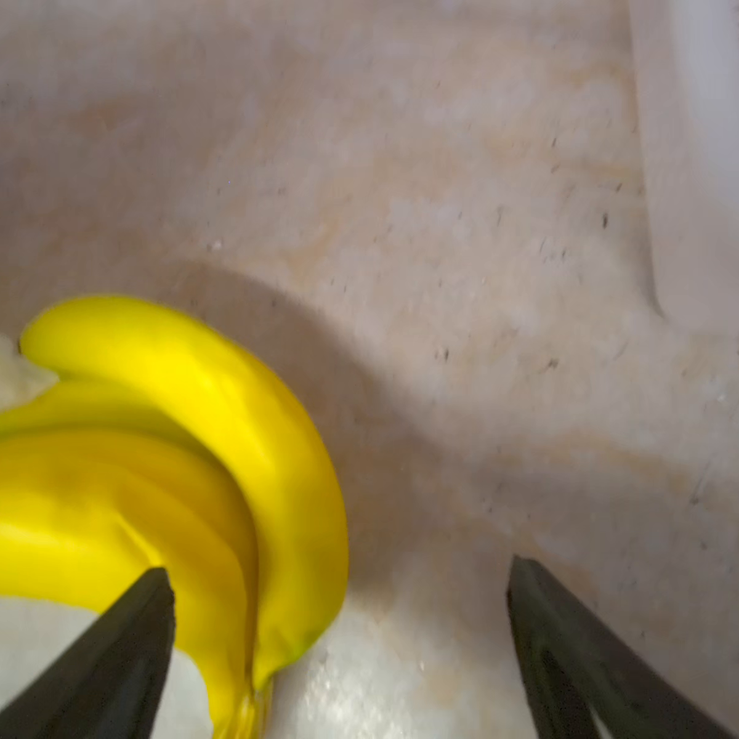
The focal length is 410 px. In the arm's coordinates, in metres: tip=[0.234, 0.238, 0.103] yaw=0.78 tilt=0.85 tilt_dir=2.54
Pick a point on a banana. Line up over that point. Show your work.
Banana: pixel (126, 342)
Where the gripper would land: (384, 568)
Gap right in the image ≈ -0.084 m
Gap up in the image ≈ 0.073 m
Image right, in the arm's axes = (cos(yaw), sin(yaw)) = (cos(0.78), sin(0.78)) = (0.711, 0.703)
Image up, in the arm's axes = (-sin(yaw), cos(yaw)) = (-0.703, 0.711)
Move = gap right × image right + gap up × image up = -0.084 × (0.711, 0.703) + 0.073 × (-0.703, 0.711) = (-0.111, -0.007) m
Goal = tip + move = (0.234, 0.238) + (-0.111, -0.007) = (0.123, 0.231) m
Distance to move = √((-0.111)² + (-0.007)²) = 0.111 m
Already lined up (within 0.02 m)? 0.111 ≥ 0.02, so no
